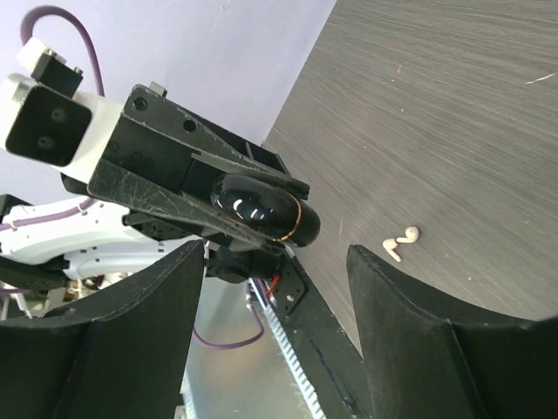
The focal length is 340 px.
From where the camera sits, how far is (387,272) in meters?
0.104

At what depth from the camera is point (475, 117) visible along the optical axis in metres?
0.385

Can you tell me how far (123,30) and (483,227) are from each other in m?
0.633

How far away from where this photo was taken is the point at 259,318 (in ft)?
2.084

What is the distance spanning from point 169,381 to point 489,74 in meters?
0.437

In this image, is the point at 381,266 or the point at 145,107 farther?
the point at 145,107

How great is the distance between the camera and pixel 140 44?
611 mm

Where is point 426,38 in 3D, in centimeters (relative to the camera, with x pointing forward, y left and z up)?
(45.7, -19.8, 23.0)

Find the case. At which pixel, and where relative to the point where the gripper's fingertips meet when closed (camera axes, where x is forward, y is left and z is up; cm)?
[261, 209], offset (-0.3, 0.5, 1.8)

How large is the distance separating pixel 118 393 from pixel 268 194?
0.094m

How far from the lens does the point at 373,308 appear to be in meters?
0.106

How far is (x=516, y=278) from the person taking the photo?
32.3cm

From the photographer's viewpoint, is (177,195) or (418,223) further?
(418,223)

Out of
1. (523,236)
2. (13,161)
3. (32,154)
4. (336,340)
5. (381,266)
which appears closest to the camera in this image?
(381,266)

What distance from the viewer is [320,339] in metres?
0.504

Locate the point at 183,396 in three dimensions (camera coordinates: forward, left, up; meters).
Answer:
(0.816, 0.234, -0.452)

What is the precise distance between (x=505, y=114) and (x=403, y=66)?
0.171 metres

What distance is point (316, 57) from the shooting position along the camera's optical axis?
0.654 meters
